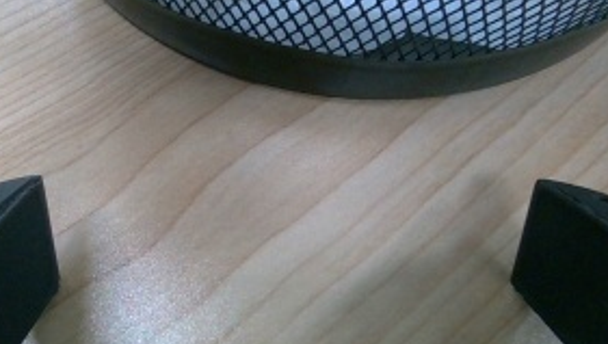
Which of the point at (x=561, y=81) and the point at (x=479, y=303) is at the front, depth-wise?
point at (x=479, y=303)
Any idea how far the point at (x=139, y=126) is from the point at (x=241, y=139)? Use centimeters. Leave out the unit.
2.9
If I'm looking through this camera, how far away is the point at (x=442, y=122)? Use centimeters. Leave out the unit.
13.7
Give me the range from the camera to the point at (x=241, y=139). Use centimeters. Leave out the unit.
12.9
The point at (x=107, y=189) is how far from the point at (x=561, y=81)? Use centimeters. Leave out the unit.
13.2
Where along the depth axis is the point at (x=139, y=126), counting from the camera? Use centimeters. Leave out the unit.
12.7
